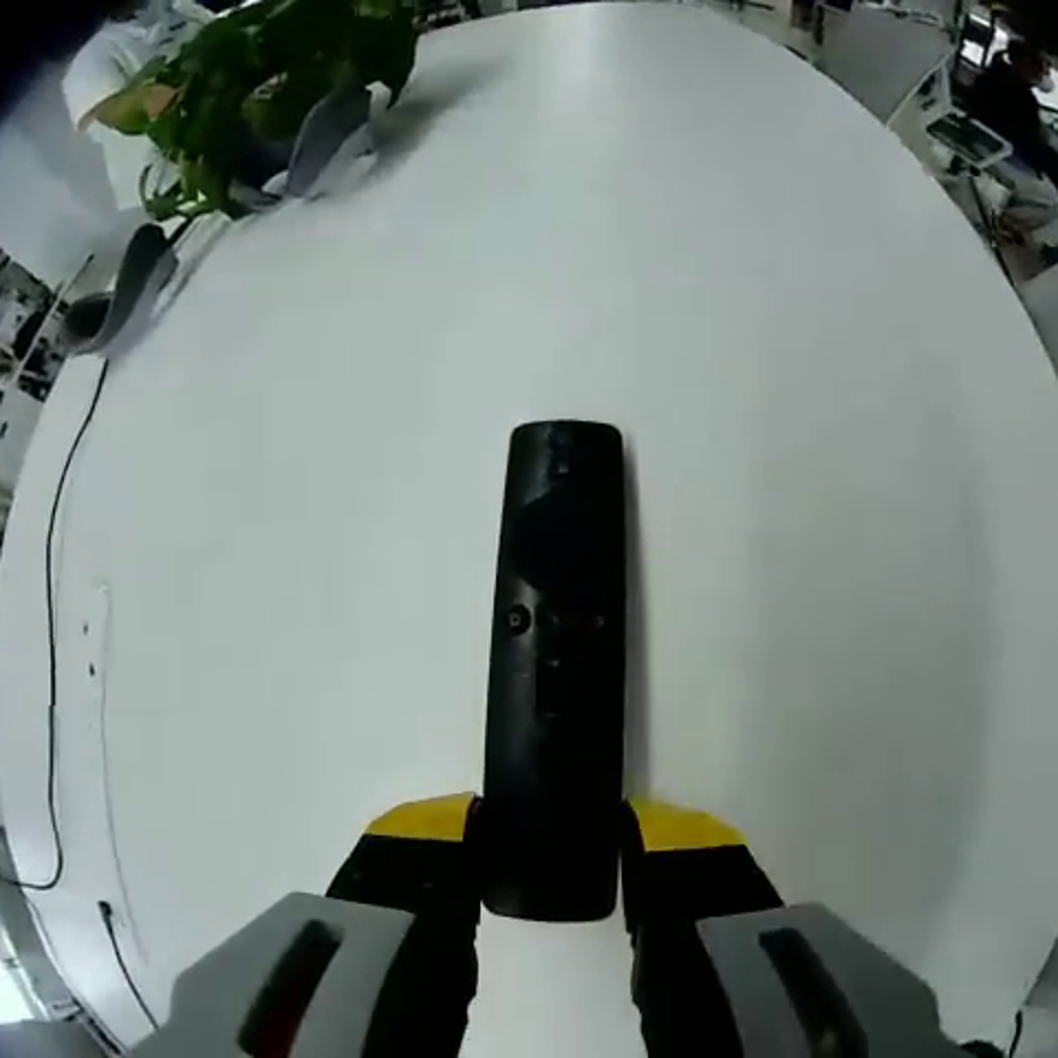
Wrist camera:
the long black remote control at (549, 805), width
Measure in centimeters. approximately 3.5 centimeters
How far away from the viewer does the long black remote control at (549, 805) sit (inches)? approximately 4.1 inches
